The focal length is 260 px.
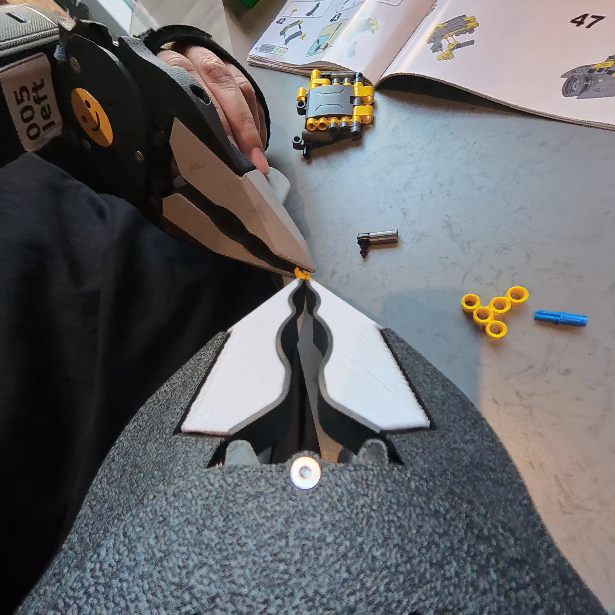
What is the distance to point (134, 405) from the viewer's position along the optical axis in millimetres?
170

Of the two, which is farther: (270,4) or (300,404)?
(270,4)

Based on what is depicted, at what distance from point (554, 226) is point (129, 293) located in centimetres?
26.1

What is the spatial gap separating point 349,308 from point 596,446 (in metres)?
0.11

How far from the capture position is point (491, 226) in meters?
0.13

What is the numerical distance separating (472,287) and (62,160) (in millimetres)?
356

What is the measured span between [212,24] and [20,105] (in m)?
2.95

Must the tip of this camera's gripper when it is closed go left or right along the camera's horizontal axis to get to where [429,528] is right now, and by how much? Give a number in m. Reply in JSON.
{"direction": "right", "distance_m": 0.021}

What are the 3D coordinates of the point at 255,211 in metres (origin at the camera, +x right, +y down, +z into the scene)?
(-0.028, -0.051, 0.137)

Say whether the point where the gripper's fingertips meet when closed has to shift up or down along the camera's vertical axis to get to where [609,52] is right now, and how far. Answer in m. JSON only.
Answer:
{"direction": "up", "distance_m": 0.112}

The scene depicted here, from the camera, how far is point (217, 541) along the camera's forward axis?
4.3cm

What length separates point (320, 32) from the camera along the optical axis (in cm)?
22.9

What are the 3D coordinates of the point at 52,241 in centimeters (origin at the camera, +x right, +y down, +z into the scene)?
(-18.5, -4.8, 18.7)

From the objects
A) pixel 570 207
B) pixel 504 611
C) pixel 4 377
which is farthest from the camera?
pixel 4 377

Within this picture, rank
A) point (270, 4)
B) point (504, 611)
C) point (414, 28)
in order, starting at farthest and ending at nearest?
point (270, 4)
point (414, 28)
point (504, 611)

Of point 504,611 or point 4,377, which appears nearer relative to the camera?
point 504,611

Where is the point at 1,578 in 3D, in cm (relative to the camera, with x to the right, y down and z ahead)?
(-16.8, 14.9, 14.1)

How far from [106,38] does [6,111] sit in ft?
0.18

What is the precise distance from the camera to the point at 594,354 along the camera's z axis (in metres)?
0.10

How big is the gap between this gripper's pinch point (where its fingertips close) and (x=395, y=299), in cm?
5.2

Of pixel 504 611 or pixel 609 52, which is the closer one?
pixel 504 611

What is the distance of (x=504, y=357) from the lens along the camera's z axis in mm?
118

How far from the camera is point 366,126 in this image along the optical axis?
0.19 m

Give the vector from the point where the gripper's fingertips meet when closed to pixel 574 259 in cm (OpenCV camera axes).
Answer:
(12.0, -0.7, -3.8)

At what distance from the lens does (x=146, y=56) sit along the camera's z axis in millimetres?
114

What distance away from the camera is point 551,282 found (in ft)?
0.38
